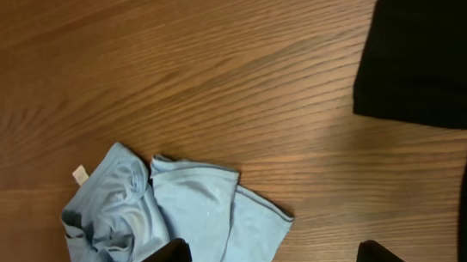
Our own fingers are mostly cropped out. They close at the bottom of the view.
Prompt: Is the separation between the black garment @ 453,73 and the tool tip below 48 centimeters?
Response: yes

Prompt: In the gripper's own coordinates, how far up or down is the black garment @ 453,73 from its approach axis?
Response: 3.2 centimeters up

